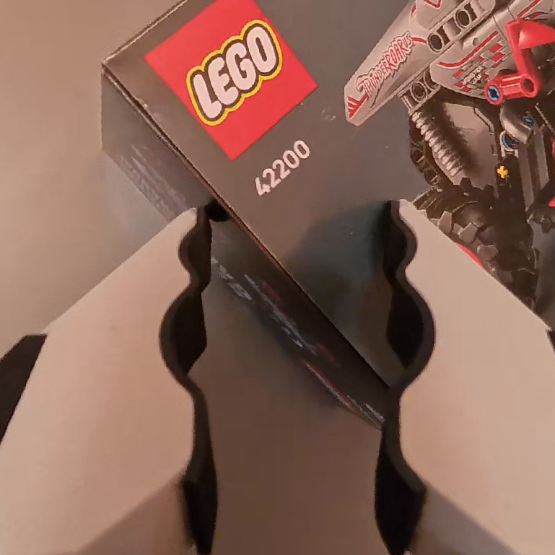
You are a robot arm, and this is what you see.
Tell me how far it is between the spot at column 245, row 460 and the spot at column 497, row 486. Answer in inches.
6.6in

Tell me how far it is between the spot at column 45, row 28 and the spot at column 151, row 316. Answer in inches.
6.0in

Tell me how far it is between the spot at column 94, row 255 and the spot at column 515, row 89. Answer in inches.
5.8in

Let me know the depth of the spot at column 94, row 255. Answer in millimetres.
211mm

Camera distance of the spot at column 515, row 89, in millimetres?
157mm

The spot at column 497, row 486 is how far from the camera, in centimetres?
7.0cm

